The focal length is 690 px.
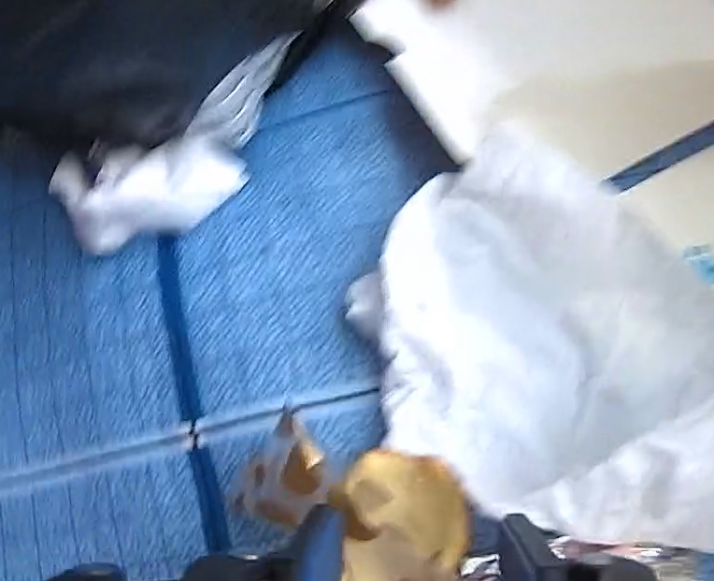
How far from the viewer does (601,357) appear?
200 mm

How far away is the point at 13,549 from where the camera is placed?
212 millimetres

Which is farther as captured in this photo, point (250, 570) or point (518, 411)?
point (518, 411)

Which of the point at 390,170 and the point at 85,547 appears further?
the point at 390,170

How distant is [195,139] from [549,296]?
0.125 m

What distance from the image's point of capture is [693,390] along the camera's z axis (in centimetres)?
18.9

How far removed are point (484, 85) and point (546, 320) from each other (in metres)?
0.087

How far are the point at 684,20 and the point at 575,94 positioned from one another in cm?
6.9

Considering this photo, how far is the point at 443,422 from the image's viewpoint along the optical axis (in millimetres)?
193

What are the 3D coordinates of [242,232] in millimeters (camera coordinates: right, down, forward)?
(-40, -20, 238)

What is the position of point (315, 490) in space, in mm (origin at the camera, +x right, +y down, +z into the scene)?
(-10, 47, 159)

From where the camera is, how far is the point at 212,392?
0.717 ft

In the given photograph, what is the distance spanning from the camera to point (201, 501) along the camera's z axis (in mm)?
207

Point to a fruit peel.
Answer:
(395,557)

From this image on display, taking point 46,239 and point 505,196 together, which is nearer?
point 505,196

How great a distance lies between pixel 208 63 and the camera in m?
0.189

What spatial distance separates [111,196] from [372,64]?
109 millimetres

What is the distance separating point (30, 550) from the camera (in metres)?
0.211
